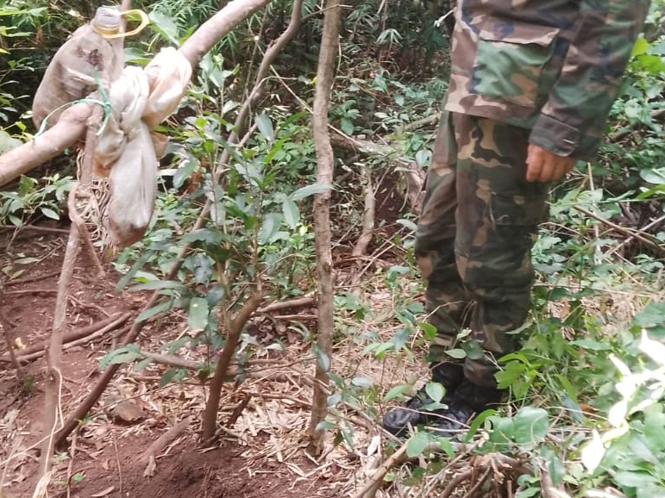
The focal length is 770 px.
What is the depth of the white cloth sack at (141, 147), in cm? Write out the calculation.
Endpoints: (170, 47), (113, 244)
Physical size ~ 32.1 cm
Size in pixels = sqrt((170 - 113)**2 + (244 - 47)**2) = 205 px
Distance from the camera = focal length * physical size / size in pixels = 770 * 32.1 / 205 = 120.6 cm
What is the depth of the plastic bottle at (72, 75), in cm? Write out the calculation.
Endpoints: (123, 22), (33, 122)
Physical size ~ 20.0 cm
Size in pixels = sqrt((123 - 33)**2 + (122 - 22)**2) = 135 px
Distance from the camera = focal length * physical size / size in pixels = 770 * 20.0 / 135 = 114.1 cm
